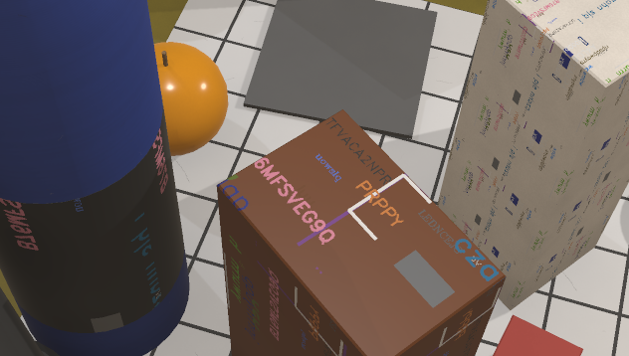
Distance to the tile at 343,60 exceeds distance to the box at 349,285 by how much, in millimeters? No need to be exact. Answer: The tile at 343,60 is 272 millimetres farther back.
Determine whether point 23,266 is located at a distance greater than 1000 millimetres from the camera. Reply YES or NO. Answer: NO
please estimate depth for point 71,322
[millimeters] No need to be exact. Answer: It's 478 millimetres away.
If I drew a straight line from the tile at 343,60 to point 72,150, how long would it be, in millimeters? No need to be exact. Answer: They're about 295 millimetres apart.
Estimate depth: point 585,177. [millimeters] No need to be exact. Answer: 455 millimetres from the camera.
Point 551,281 and point 464,257: which of them is farther from the lens? Answer: That would be point 551,281.
